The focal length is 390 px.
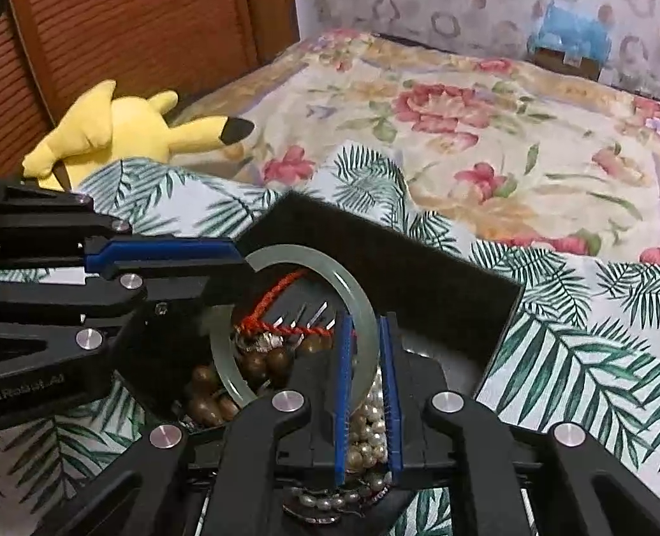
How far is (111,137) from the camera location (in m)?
0.566

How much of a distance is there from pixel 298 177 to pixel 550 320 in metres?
0.605

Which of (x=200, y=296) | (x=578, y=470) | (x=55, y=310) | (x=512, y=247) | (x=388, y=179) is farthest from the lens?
(x=388, y=179)

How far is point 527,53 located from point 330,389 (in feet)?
6.244

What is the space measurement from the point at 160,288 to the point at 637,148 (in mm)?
1034

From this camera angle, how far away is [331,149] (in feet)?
2.623

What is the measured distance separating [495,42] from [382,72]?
91.5cm

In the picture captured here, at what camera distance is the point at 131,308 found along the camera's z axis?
0.101 m

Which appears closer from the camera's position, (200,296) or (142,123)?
(200,296)

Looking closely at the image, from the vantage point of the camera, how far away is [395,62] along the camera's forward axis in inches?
43.11

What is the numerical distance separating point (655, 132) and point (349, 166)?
864mm

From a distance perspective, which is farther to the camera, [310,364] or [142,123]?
[142,123]

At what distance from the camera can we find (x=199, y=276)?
0.129 meters

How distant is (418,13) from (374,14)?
257 mm

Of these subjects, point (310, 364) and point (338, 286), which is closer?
point (310, 364)

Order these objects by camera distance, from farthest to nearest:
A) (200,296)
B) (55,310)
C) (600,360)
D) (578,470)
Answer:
(600,360), (200,296), (55,310), (578,470)

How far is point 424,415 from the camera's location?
79mm

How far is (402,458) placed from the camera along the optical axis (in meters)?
0.069

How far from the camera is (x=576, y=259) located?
50.4 cm

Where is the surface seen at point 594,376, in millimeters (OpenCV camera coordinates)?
(133, 60, 163)

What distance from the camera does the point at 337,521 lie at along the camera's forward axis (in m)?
0.146

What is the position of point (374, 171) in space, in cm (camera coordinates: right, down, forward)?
(7.1, -15.6, 62.4)

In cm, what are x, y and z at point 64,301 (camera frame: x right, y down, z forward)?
(-7.0, 1.0, 8.6)
